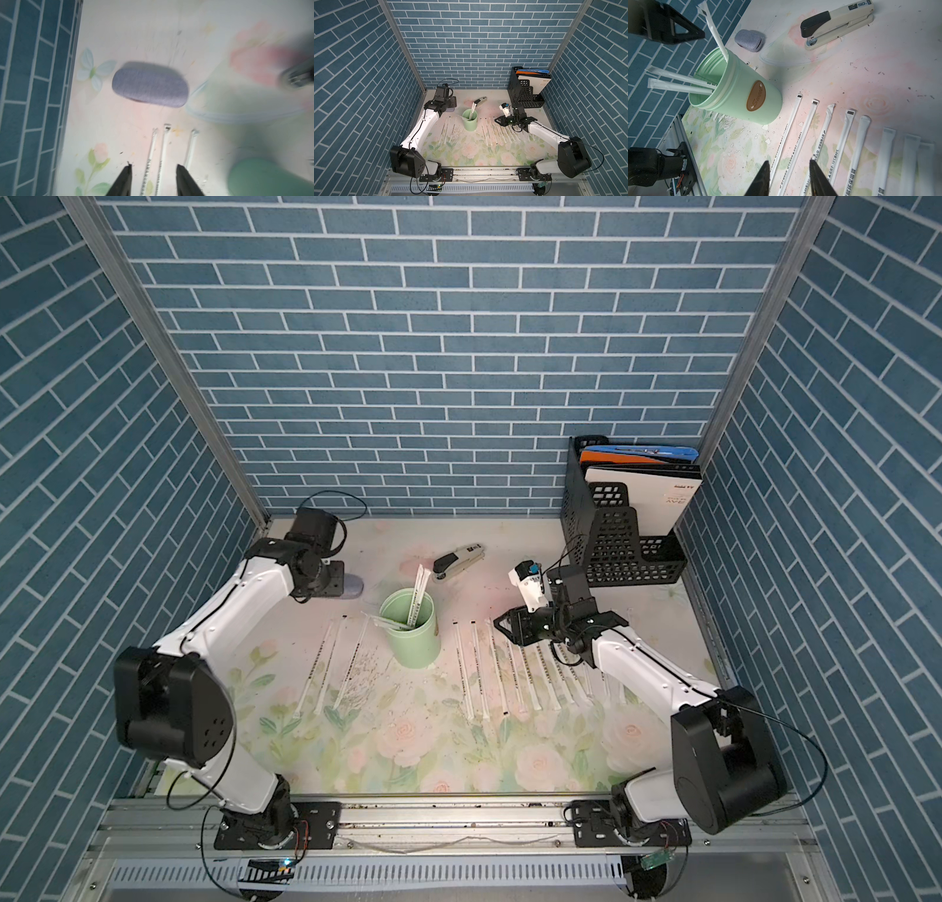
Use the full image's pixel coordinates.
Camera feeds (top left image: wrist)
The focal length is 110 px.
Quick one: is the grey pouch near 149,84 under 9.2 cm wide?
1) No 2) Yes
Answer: 2) Yes
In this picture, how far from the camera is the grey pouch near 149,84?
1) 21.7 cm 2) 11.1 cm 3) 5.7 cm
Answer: 1) 21.7 cm
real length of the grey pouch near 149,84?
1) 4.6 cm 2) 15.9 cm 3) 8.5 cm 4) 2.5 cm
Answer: 2) 15.9 cm
